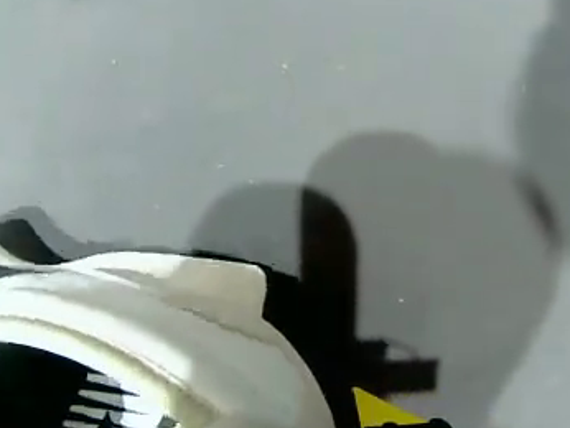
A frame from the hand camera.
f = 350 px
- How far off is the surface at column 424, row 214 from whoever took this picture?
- Around 5.5in
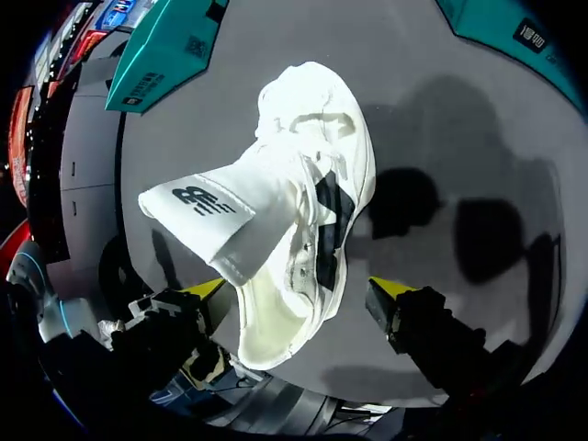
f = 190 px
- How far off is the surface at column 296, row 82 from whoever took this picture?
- Around 5.5in
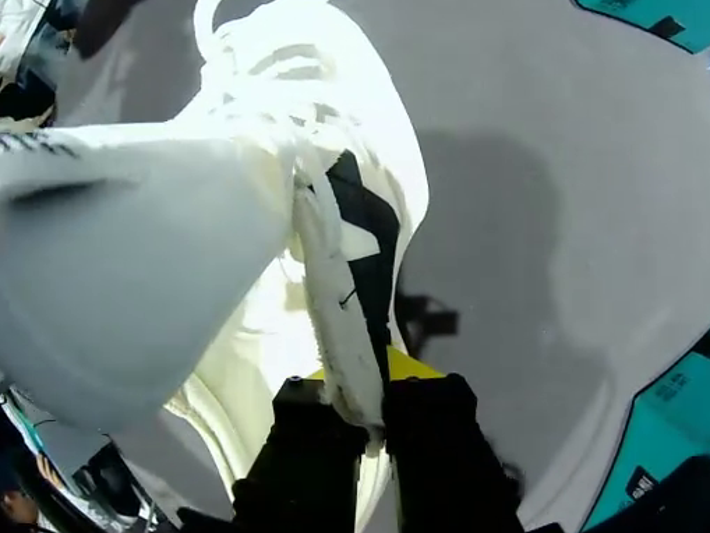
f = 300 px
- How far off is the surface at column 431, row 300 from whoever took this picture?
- Around 7.1in
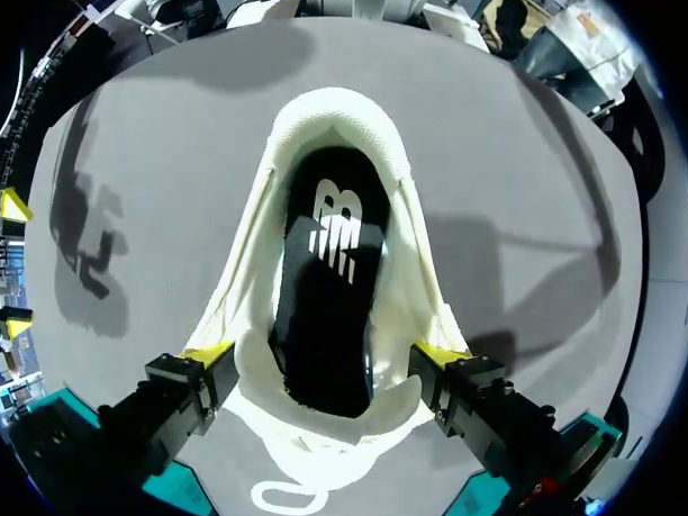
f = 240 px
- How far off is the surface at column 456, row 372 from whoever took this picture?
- Around 2.6in
